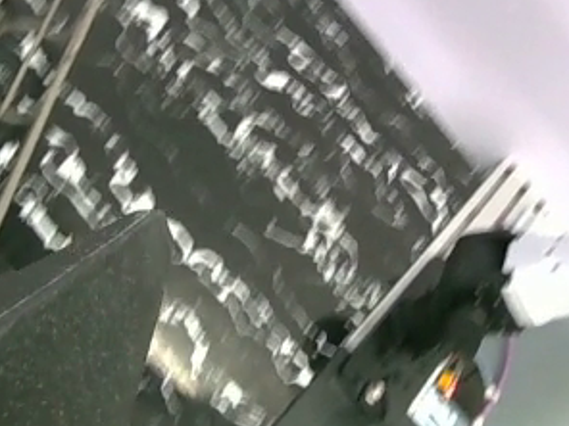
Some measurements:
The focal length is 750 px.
**Question:** How far off is pixel (37, 275) from pixel (262, 45)? In inches, please.
**Answer:** 27.5 in

**Question:** What's the distance to pixel (262, 45) from the camera position? In inches, please.
**Answer:** 31.0 in

**Question:** Along the camera's optical axis, how much farther is pixel (112, 110) than pixel (37, 275)? In inches, please.
**Answer:** 21.3 in

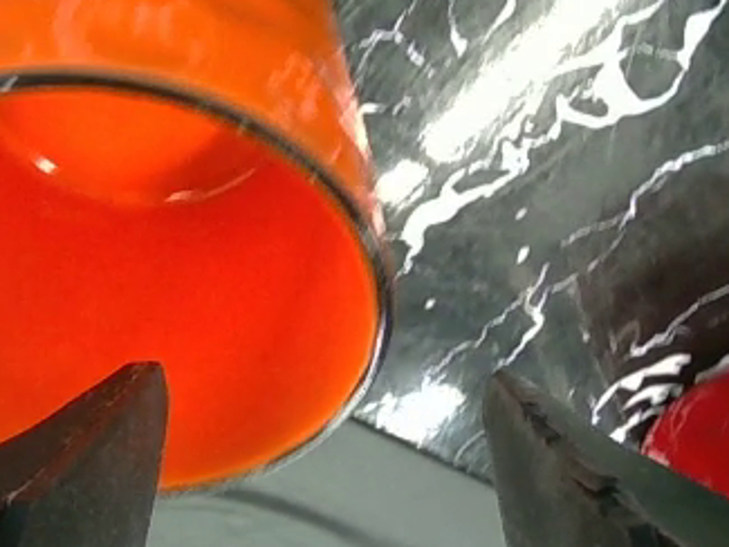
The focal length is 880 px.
**Question:** How far off is pixel (50, 59) from pixel (597, 229)? In inches, please.
**Answer:** 6.8 in

**Question:** What's the distance to pixel (178, 234) from the camera position? In inches, please.
**Answer:** 7.9 in

